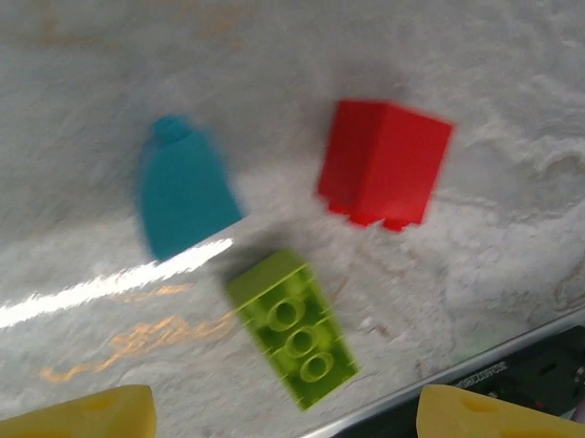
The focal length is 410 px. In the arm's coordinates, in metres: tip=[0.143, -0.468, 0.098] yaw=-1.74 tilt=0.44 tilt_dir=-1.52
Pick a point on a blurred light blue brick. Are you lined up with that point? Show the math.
Blurred light blue brick: at (182, 187)
Where the gripper would land: (200, 279)
Offset right in the picture ≈ -0.009 m
Offset up in the picture ≈ 0.043 m
Picture right, in the arm's axes = (cos(yaw), sin(yaw)) = (cos(-1.74), sin(-1.74)) = (-0.168, -0.986)
Picture up, in the arm's axes = (-sin(yaw), cos(yaw)) = (0.986, -0.168)
Move = offset right × picture right + offset up × picture up = -0.009 × (-0.168, -0.986) + 0.043 × (0.986, -0.168) = (0.044, 0.002) m
New position = tip + move = (0.143, -0.468) + (0.044, 0.002) = (0.187, -0.466) m
Length of the move = √(0.044² + 0.002²) = 0.044 m
Lined up (within 0.02 m)? 0.044 ≥ 0.02, so no
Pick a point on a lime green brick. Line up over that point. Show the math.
Lime green brick: at (294, 328)
Where the gripper would land: (200, 279)
Offset right in the picture ≈ 0.031 m
Offset up in the picture ≈ -0.018 m
Picture right, in the arm's axes = (cos(yaw), sin(yaw)) = (cos(-1.74), sin(-1.74)) = (-0.168, -0.986)
Picture up, in the arm's axes = (-sin(yaw), cos(yaw)) = (0.986, -0.168)
Move = offset right × picture right + offset up × picture up = 0.031 × (-0.168, -0.986) + (-0.018) × (0.986, -0.168) = (-0.023, -0.028) m
New position = tip + move = (0.143, -0.468) + (-0.023, -0.028) = (0.120, -0.496) m
Length of the move = √((-0.023)² + (-0.028)²) = 0.036 m
Already lined up (within 0.02 m)? 0.036 ≥ 0.02, so no
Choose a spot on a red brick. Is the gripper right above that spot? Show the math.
Red brick: at (383, 163)
Where the gripper would land: (200, 279)
Offset right in the picture ≈ 0.058 m
Offset up in the picture ≈ 0.045 m
Picture right, in the arm's axes = (cos(yaw), sin(yaw)) = (cos(-1.74), sin(-1.74)) = (-0.168, -0.986)
Picture up, in the arm's axes = (-sin(yaw), cos(yaw)) = (0.986, -0.168)
Move = offset right × picture right + offset up × picture up = 0.058 × (-0.168, -0.986) + 0.045 × (0.986, -0.168) = (0.035, -0.065) m
New position = tip + move = (0.143, -0.468) + (0.035, -0.065) = (0.178, -0.533) m
Length of the move = √(0.035² + (-0.065)²) = 0.074 m
Lined up (within 0.02 m)? 0.074 ≥ 0.02, so no
